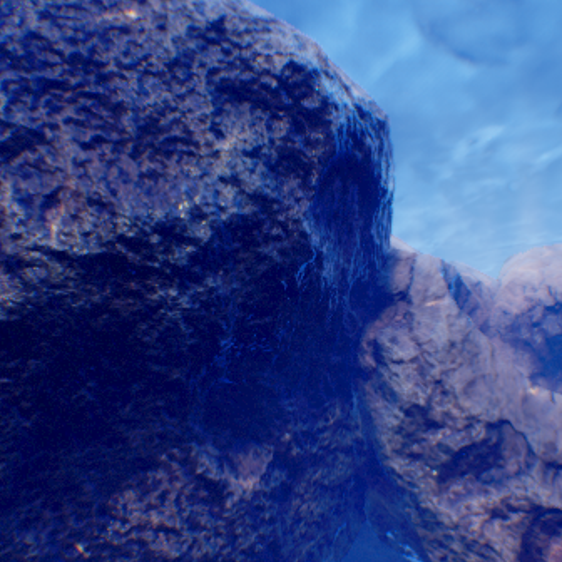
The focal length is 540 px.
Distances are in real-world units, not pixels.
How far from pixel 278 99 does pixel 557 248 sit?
5.58 m

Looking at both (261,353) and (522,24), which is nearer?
(261,353)

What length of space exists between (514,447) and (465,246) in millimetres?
23432

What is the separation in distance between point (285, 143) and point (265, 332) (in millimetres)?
1461

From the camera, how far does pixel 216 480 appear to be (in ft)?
14.4

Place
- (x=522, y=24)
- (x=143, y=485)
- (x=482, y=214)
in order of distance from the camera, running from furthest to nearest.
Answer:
(x=482, y=214)
(x=522, y=24)
(x=143, y=485)

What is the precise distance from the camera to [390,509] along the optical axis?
547cm

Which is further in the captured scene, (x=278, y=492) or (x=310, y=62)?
(x=278, y=492)

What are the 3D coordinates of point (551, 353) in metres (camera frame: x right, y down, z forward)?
(3.61, 0.98, 6.88)

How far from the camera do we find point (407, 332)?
5.14 meters

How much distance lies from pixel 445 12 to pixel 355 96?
9.23 m

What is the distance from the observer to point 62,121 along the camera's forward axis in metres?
3.53

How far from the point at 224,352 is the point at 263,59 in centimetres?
219

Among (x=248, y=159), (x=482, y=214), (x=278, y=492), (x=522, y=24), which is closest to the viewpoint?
(x=248, y=159)

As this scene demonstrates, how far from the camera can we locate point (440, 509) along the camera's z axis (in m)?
4.59

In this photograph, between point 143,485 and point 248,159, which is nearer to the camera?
point 248,159

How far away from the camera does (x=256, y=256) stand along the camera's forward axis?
12.8 ft

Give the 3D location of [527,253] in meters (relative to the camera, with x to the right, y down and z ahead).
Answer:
(3.64, -0.39, 7.69)

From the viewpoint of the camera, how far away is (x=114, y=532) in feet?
13.1

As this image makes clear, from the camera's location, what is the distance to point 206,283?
12.2 feet

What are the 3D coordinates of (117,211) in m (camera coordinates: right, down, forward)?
(-1.01, -0.42, 3.44)

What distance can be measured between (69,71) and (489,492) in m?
4.66

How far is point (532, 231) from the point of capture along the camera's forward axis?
972 inches
